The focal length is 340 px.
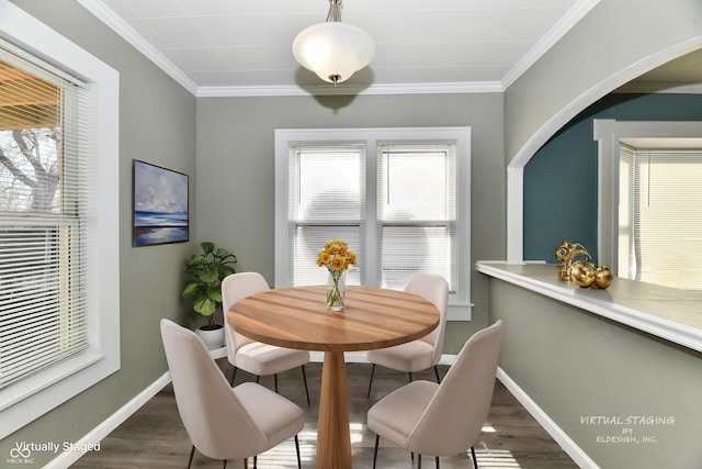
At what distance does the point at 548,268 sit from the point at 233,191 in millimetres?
2991

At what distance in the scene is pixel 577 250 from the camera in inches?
90.4

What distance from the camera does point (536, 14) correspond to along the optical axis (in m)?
2.18

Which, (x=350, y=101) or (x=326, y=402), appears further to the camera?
(x=350, y=101)

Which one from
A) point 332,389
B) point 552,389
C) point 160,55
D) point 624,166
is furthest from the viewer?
point 624,166

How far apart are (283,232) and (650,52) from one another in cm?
285

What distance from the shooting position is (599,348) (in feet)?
5.87

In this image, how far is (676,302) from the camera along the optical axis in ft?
4.99

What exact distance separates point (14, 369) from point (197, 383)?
1176mm

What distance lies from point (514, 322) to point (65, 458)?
311cm

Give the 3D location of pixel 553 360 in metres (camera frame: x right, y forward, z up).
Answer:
(1.33, 2.21, -0.83)

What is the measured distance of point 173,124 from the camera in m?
2.96

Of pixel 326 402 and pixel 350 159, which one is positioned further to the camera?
pixel 350 159

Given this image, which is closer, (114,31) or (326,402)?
(326,402)

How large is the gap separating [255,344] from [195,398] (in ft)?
3.70

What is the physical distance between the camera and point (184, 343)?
3.92 feet

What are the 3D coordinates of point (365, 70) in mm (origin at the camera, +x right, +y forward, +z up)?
(130, 2953, 1437)

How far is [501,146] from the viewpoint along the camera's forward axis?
3.26 meters

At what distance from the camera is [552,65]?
2420mm

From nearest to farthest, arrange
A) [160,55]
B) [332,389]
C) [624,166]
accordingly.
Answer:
[332,389] → [160,55] → [624,166]

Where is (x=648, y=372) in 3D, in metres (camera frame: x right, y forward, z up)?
(1.31, 1.48, -0.61)

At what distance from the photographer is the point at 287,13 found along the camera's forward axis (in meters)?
2.16

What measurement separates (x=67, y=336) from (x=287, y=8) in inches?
93.8
